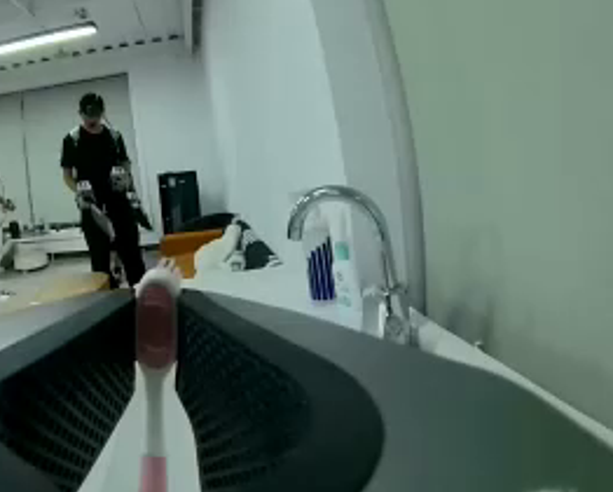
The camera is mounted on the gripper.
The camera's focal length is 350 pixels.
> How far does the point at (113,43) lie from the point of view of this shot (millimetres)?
Roughly 3398 millimetres from the viewpoint.
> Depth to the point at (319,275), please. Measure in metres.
I'd estimate 0.783 metres.
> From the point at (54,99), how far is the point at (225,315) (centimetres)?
Around 485.5 centimetres, point to point.
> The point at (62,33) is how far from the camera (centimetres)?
Maybe 235.1 centimetres.
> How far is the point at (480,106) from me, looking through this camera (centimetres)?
The point at (480,106) sits about 57.2 centimetres away.
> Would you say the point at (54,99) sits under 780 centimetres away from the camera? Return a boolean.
True
